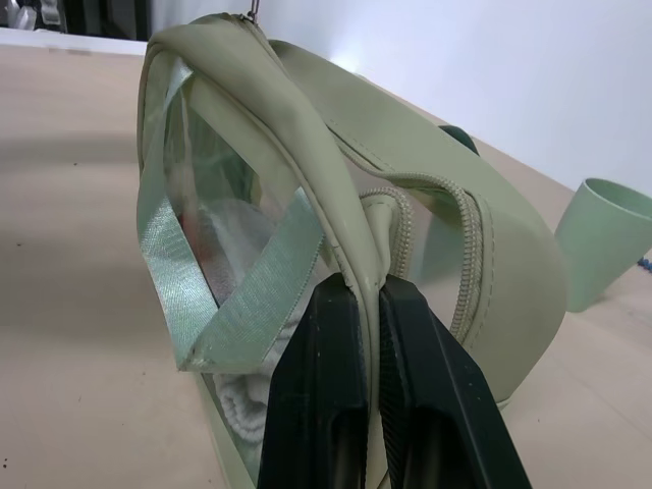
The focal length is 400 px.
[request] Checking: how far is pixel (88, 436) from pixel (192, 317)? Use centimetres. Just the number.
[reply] 8.1
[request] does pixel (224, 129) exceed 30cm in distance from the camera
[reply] no
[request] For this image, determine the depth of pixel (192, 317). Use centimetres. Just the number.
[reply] 15.8
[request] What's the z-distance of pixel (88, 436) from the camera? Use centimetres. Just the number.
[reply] 17.8
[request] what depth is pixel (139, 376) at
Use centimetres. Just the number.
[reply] 20.7
